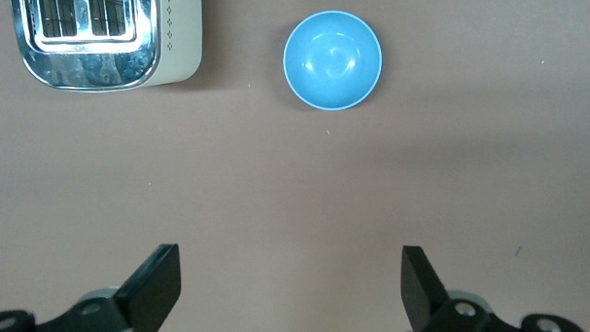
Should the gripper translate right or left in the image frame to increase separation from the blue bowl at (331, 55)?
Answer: Left
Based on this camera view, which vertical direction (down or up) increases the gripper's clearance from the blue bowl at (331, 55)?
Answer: Down
